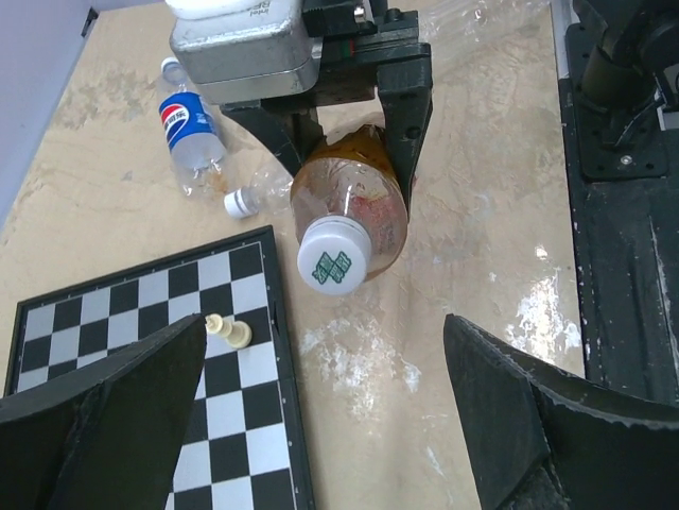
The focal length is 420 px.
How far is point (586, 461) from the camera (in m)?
0.063
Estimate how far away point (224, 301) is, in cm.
41.1
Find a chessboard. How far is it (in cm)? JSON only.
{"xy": [244, 461], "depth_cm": 34.8}
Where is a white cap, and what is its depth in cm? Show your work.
Location: (335, 250)
Edge pixels: (325, 294), (343, 217)
Apparent span = √((343 - 325)² + (294 - 217)²) = 79 px
Real span ≈ 3.3 cm
Depth = focal length · real span / apparent span = 420 · 3.3 / 79 = 17.5 cm
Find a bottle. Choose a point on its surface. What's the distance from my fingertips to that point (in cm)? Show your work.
Where the fingertips would meet: pixel (323, 326), depth ≈ 14.8 cm
Bottle: pixel (196, 148), depth ≈ 46.5 cm
Forward = object depth - fingertip depth = 46.5 - 14.8 = 31.7 cm
Right of the fingertips ≈ -16.0 cm
Down from the fingertips ≈ -14.8 cm
Distance = √(forward² + right² + down²) = √(31.7² + (-16.0)² + (-14.8)²) = 38.5 cm
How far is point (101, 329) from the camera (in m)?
0.431
